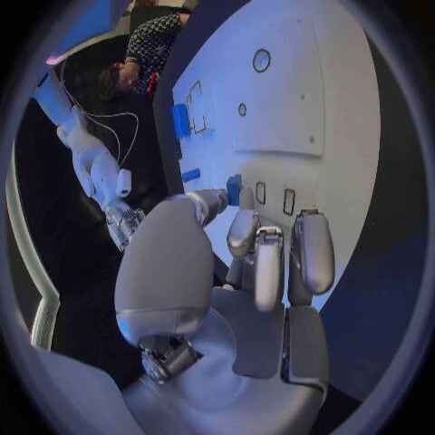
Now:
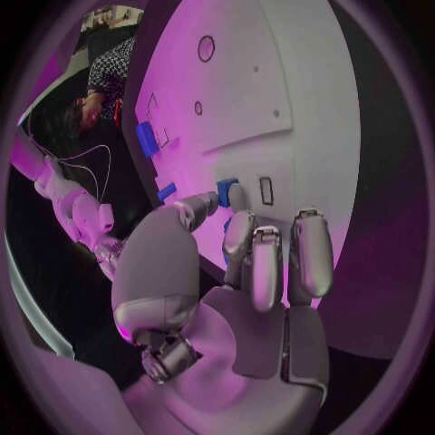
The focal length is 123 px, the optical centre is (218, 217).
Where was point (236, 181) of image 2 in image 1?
[264, 186]
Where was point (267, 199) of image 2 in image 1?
[288, 209]
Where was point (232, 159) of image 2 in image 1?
[263, 165]
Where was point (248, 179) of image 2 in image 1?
[274, 187]
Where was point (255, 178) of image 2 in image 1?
[280, 188]
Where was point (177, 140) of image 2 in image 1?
[212, 130]
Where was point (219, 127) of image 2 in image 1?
[259, 133]
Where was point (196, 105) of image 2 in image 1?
[240, 106]
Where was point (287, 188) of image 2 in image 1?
[307, 205]
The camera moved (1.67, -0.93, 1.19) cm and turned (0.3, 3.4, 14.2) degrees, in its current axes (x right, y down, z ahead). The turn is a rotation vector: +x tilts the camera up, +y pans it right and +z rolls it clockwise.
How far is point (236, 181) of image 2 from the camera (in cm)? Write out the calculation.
Same point in image 1: (264, 186)
Lens distortion: too large to triangulate
Depth ≈ 12.9 cm
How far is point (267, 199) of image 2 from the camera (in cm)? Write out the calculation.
Same point in image 1: (288, 209)
Lens distortion: too large to triangulate
Depth ≈ 11.4 cm
